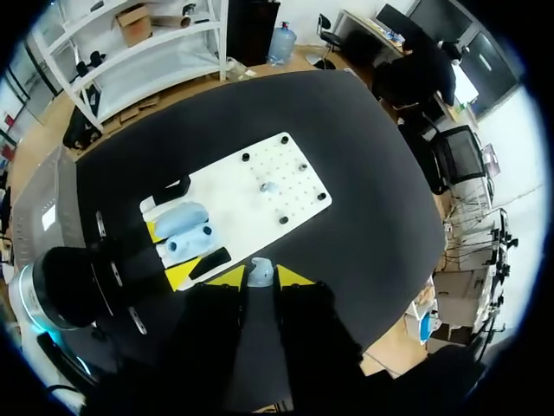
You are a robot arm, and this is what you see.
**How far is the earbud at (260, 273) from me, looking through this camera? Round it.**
around 0.10 metres

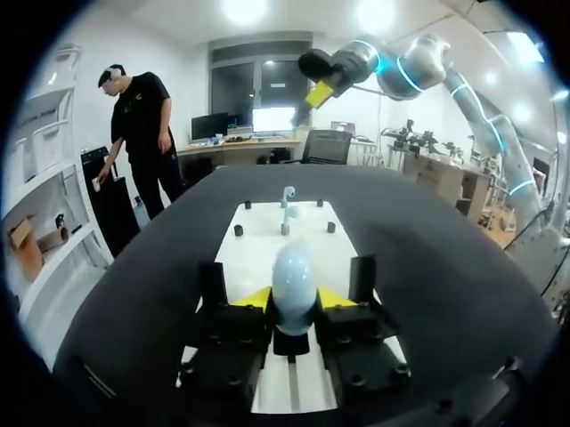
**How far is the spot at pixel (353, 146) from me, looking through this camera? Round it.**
around 2.38 metres

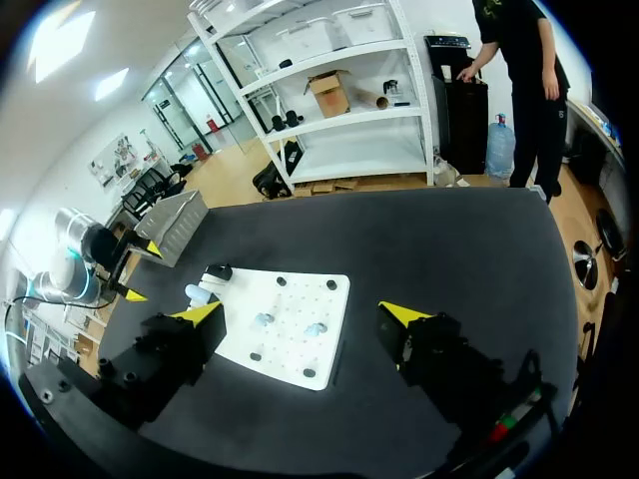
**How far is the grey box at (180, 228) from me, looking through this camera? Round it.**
around 0.50 metres

